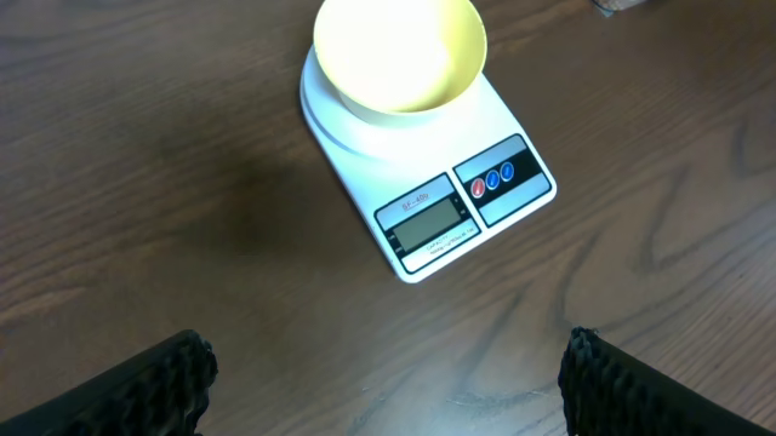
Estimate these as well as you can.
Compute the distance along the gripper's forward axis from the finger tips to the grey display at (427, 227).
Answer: Along the gripper's pointing direction, the grey display at (427, 227) lies ahead of the fingertips by 19.6 centimeters.
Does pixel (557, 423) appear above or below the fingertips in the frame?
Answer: Pixel (557, 423) appears below the fingertips in the frame.
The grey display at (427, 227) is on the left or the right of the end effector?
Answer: With respect to the fingers, the grey display at (427, 227) is located on the right.
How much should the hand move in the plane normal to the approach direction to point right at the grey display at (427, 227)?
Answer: In the gripper's frame, pointing the fingers straight at the grey display at (427, 227) calls for a shift of 2.7 centimeters right and 6.6 centimeters down.
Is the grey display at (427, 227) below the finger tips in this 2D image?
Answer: No.
